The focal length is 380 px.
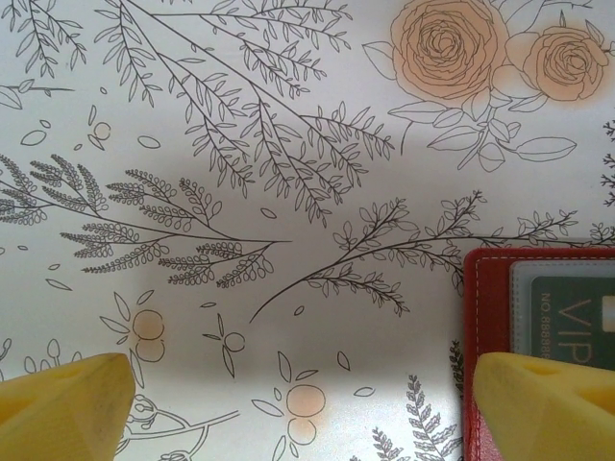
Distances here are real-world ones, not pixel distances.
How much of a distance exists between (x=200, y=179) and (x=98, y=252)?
0.139 feet

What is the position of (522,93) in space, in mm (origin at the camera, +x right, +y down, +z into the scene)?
(72, -47, 127)

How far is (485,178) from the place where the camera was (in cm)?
12.6

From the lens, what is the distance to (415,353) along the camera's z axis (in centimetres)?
12.4

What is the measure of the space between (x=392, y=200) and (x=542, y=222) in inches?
2.02

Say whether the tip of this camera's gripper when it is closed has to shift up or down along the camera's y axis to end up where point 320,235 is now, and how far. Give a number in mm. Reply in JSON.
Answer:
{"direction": "up", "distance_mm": 33}

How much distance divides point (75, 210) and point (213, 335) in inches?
2.49

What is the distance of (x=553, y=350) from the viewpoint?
112 millimetres

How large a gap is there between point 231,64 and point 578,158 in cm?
12.3

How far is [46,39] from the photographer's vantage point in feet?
0.420

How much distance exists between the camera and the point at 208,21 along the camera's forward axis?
0.421ft

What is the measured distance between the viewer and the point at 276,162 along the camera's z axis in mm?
126

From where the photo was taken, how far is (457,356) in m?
0.124

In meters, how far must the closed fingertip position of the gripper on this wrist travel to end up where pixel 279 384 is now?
0.036

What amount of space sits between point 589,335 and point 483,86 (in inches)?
3.40

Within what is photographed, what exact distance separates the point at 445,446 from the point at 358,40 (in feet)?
0.458

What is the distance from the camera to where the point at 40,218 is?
0.413 feet

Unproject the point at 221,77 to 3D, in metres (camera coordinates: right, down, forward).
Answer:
(-0.031, -0.053, 0.127)

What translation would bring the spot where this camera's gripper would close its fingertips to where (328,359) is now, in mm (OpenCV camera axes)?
(4, 8, 30)

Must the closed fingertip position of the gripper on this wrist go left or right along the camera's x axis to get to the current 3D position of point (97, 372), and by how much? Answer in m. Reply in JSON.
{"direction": "left", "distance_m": 0.045}

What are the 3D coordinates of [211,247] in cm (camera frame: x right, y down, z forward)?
(-3.3, 0.5, 12.5)

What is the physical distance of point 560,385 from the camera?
0.072 metres
